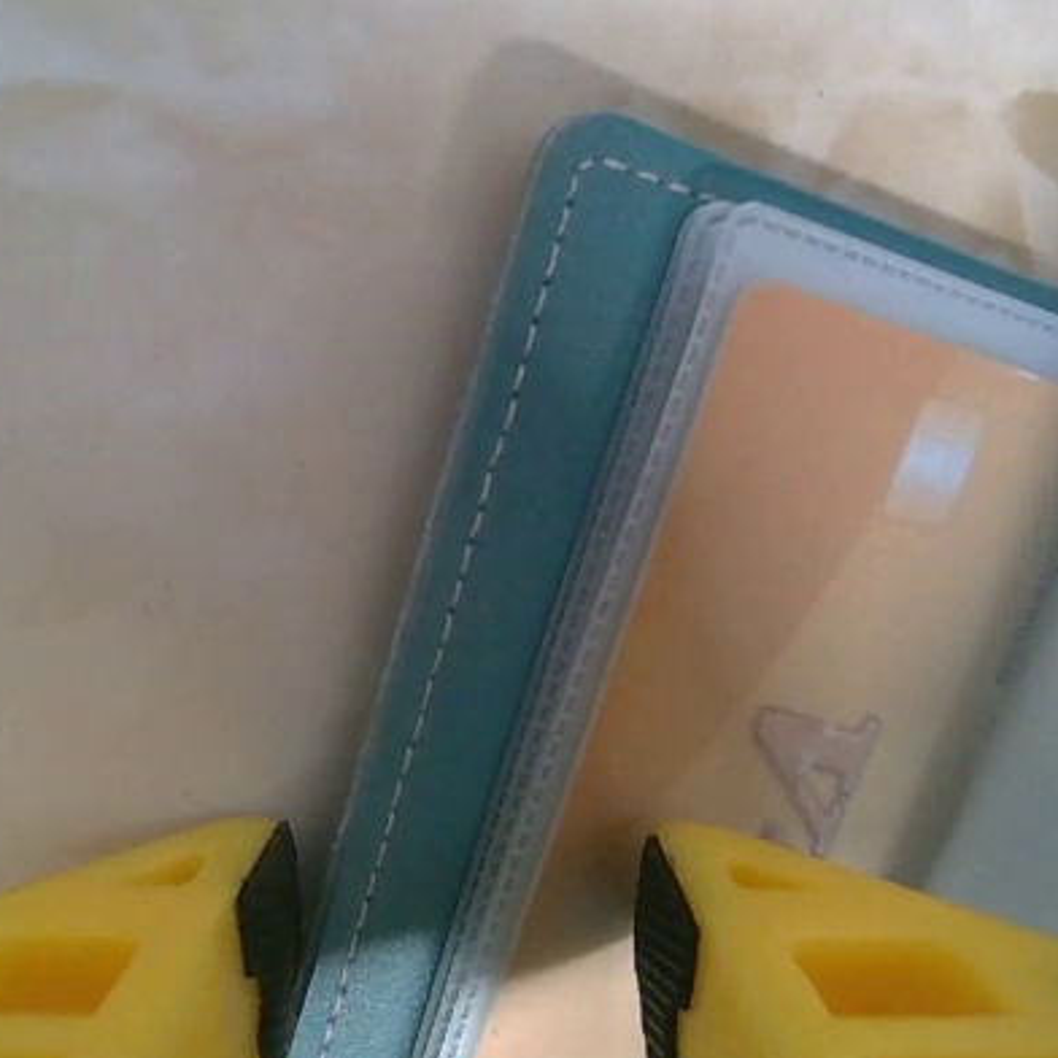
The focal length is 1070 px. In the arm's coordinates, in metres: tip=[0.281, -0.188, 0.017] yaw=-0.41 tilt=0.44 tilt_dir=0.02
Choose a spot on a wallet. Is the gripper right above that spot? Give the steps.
Wallet: at (492, 581)
Going straight down, the gripper lands at: (469, 868)
Gap right in the image ≈ 0.001 m
Gap up in the image ≈ 0.028 m
Image right, in the arm's axes = (cos(yaw), sin(yaw)) = (cos(-0.41), sin(-0.41)) = (0.917, -0.399)
Image up, in the arm's axes = (-sin(yaw), cos(yaw)) = (0.399, 0.917)
Move = gap right * image right + gap up * image up = 0.001 * (0.917, -0.399) + 0.028 * (0.399, 0.917) = (0.012, 0.025) m
Target = tip + move = (0.281, -0.188) + (0.012, 0.025) = (0.293, -0.163) m
Length of the move = sqrt(0.012^2 + 0.025^2) = 0.028 m
Lined up (within 0.02 m)? 0.028 >= 0.02, so no
